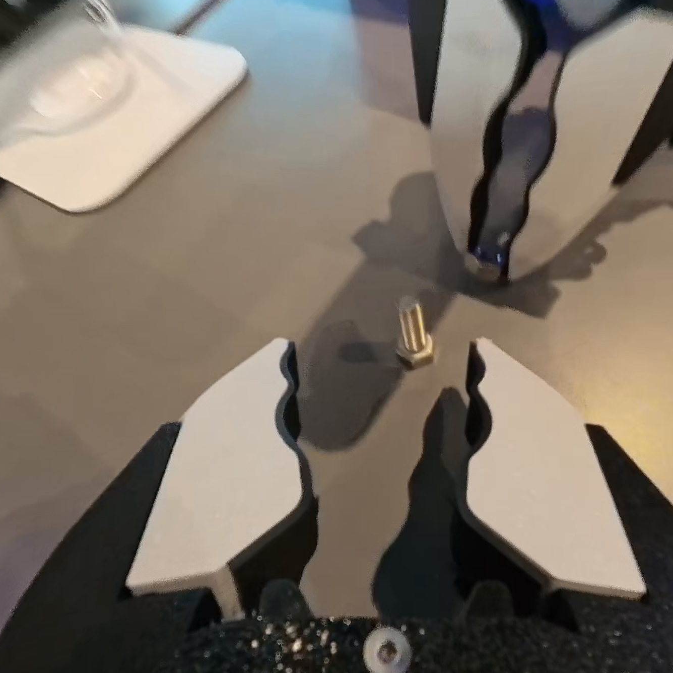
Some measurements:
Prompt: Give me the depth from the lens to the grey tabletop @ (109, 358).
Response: ~21.5 centimetres

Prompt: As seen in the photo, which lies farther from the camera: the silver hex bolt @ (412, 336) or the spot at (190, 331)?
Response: The spot at (190, 331)

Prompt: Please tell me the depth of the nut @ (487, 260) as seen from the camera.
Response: ~17.0 centimetres

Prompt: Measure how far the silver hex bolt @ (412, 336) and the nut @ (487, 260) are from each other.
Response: ~4.8 centimetres

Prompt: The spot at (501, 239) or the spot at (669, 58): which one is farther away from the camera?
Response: The spot at (501, 239)

